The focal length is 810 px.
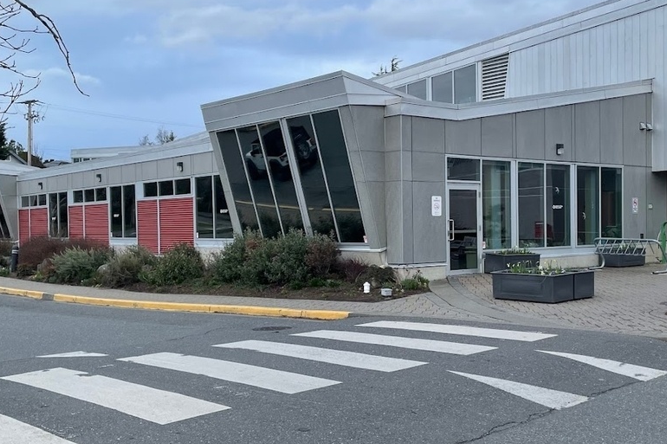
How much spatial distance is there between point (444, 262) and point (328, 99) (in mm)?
4642

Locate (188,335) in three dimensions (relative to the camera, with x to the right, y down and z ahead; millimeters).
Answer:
(-2295, 1808, 13022)

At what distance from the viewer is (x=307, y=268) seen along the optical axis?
18787 mm

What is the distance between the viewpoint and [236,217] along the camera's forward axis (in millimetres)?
23296

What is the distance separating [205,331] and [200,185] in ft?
48.4

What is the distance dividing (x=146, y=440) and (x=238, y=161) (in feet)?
52.5

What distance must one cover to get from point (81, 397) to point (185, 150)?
20882 mm

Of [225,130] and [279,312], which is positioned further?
[225,130]

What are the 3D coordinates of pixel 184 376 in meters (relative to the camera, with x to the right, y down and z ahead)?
(-1.67, 1.73, 9.17)

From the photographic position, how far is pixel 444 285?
58.8 ft

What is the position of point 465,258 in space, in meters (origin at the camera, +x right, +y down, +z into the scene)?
(3.22, 0.89, 19.50)

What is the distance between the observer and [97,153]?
49978mm

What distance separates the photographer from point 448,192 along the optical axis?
19.0 meters

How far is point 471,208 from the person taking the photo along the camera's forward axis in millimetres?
19561

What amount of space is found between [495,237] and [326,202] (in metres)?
4.37

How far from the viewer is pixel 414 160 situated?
18228mm

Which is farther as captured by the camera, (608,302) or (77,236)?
(77,236)

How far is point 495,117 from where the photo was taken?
1995 centimetres

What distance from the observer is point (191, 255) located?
22794 mm

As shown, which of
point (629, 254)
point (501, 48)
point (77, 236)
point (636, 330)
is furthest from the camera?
point (77, 236)

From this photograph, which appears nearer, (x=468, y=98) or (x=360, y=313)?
(x=360, y=313)

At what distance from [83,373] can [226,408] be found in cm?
278

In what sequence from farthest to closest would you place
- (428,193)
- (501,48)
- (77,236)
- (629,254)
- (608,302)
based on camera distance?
(77,236), (501,48), (629,254), (428,193), (608,302)
